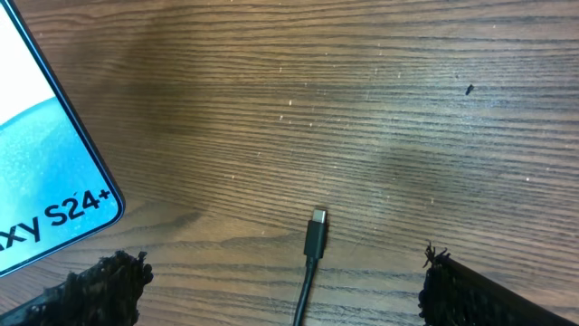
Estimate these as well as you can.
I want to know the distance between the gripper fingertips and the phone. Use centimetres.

Something like 9.8 centimeters.

